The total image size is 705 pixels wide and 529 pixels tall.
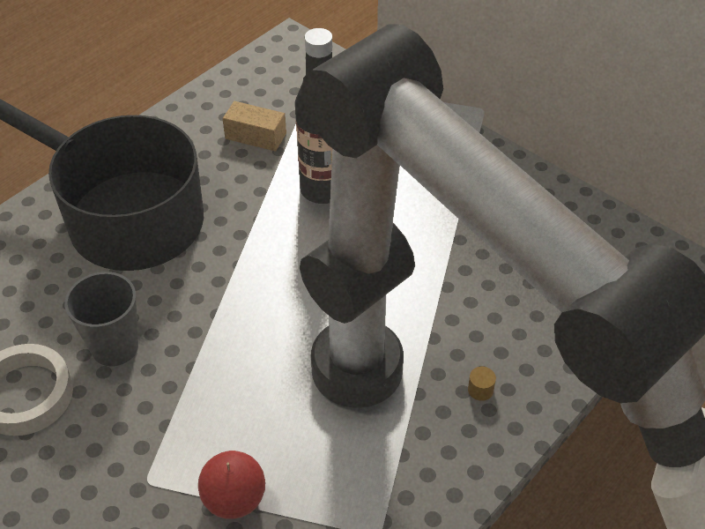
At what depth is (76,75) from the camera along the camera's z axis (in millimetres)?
2425

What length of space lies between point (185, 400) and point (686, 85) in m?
0.793

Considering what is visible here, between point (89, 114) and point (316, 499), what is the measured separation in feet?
5.111

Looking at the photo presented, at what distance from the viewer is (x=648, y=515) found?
167.9 cm

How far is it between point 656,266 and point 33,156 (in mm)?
1829

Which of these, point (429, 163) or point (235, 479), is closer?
point (429, 163)

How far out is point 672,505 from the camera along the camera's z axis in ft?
2.322

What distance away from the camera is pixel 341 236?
89.9 centimetres

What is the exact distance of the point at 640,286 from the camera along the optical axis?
2.164 ft

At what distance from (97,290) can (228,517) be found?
294mm

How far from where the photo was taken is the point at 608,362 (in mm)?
665

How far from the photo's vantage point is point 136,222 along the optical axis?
1.136 m

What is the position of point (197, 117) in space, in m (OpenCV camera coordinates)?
(-0.209, -0.198, 1.373)

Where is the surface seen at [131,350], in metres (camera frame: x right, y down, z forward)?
(-0.239, 0.093, 1.104)

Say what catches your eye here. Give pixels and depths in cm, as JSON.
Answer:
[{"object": "cylinder", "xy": [481, 383], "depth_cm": 106.4}, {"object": "cup", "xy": [103, 307], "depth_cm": 111.2}]

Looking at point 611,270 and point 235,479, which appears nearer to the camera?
point 611,270

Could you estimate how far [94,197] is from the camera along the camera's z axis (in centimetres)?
127.0

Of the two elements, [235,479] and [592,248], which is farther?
[235,479]
